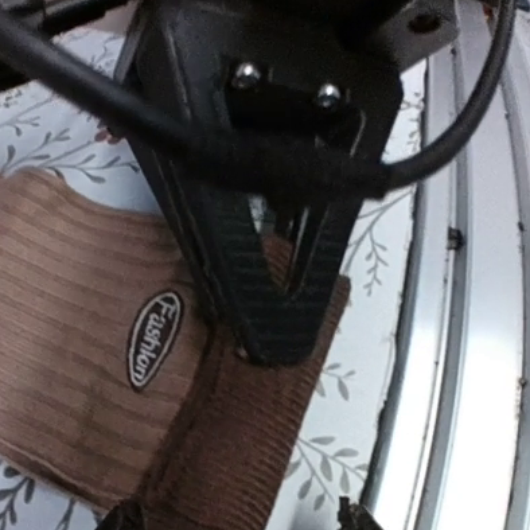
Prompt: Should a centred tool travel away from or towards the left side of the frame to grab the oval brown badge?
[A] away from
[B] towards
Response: B

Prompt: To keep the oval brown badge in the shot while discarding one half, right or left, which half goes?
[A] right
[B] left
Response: A

